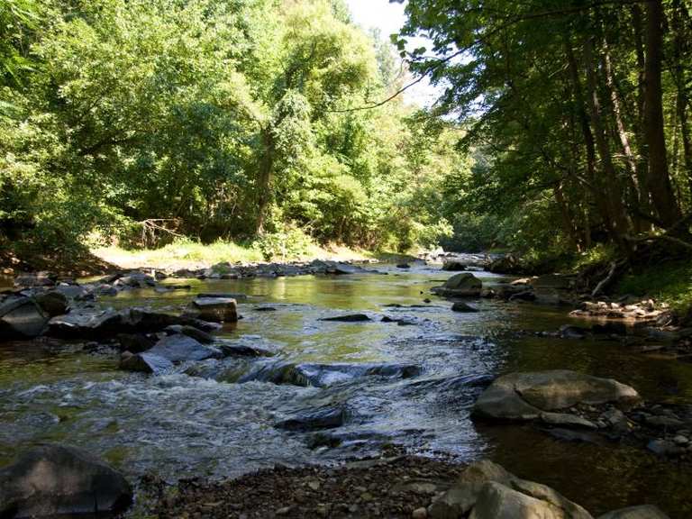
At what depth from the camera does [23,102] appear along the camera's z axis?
54.0 feet

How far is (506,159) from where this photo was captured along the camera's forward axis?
50.3 ft

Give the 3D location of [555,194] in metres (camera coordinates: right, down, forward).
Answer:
(7.90, -2.46, 19.81)

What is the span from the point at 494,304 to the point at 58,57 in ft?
54.9

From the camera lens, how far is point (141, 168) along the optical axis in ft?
70.1

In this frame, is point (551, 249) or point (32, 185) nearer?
point (32, 185)

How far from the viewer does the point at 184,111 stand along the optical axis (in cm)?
2098

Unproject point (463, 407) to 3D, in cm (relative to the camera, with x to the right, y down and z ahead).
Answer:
(116, 146, 519)

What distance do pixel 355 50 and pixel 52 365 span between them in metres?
31.5

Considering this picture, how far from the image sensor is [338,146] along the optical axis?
1571 inches

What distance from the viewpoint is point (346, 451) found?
4148 mm

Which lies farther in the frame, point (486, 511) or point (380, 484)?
point (380, 484)

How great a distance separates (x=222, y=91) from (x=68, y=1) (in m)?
7.78

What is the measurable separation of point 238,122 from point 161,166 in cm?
580

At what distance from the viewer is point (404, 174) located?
43.7 m

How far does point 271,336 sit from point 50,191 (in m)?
10.7

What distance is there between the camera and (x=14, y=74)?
13.3 m

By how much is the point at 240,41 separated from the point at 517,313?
29.2 meters

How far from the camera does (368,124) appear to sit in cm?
4016

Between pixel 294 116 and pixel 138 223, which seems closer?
pixel 138 223

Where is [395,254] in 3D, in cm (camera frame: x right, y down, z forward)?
(394, -40, 4219)

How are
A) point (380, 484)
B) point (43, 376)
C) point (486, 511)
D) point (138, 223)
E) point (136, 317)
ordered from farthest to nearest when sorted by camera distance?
point (138, 223)
point (136, 317)
point (43, 376)
point (380, 484)
point (486, 511)

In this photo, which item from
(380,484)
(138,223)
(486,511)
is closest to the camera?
(486,511)
